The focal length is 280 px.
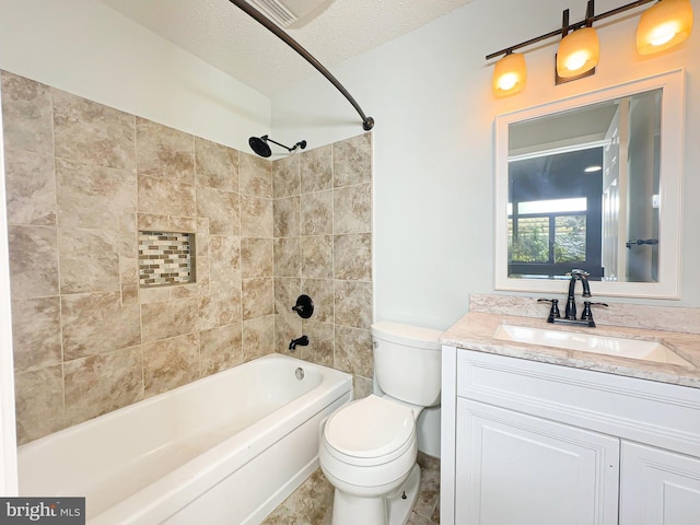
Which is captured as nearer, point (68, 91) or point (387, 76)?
point (68, 91)

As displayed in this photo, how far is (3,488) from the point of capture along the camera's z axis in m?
0.41

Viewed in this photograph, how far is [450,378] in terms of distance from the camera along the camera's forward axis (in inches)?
42.2

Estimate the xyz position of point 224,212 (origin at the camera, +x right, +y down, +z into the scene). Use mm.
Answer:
(-849, -337, 1913)

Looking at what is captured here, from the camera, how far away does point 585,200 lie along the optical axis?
124 centimetres

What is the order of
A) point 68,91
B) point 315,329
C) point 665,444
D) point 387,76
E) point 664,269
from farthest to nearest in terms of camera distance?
point 315,329
point 387,76
point 68,91
point 664,269
point 665,444

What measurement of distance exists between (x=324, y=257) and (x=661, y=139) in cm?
168

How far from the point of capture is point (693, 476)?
759 millimetres

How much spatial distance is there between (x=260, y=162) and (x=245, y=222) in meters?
0.49

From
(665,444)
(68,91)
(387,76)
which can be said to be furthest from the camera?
(387,76)

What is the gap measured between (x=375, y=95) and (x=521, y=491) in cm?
201

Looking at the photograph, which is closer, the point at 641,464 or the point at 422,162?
the point at 641,464

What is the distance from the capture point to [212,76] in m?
1.85

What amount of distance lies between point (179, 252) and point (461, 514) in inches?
75.5

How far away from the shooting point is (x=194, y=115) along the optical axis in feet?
5.79

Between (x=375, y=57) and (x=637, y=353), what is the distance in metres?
1.95

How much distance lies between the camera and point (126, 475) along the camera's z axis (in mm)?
1400

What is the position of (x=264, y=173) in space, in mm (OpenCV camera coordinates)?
(-659, -685, 2168)

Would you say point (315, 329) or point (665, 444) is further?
point (315, 329)

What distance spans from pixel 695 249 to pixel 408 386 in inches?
49.9

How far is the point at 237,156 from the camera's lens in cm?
199

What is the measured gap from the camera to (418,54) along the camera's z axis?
62.1 inches

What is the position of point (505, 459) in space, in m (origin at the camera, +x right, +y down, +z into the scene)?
(0.54, 0.69, 0.98)
